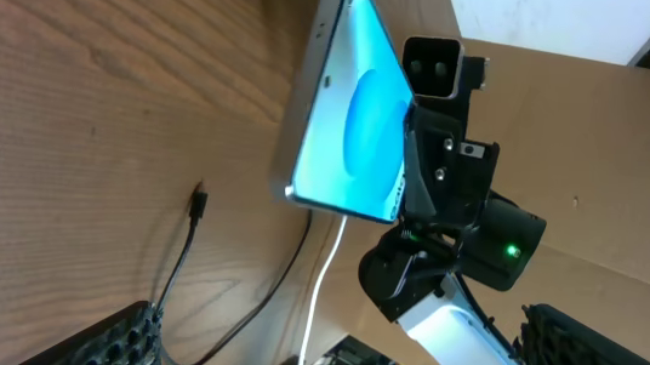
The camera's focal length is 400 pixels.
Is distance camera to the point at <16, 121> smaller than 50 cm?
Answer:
Yes.
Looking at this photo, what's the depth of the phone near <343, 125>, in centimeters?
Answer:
12.9 cm.
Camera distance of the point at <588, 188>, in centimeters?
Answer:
82.3 cm.
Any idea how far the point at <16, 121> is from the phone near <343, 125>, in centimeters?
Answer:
18.9 cm.
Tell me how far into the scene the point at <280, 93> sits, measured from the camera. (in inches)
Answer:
16.1 in.
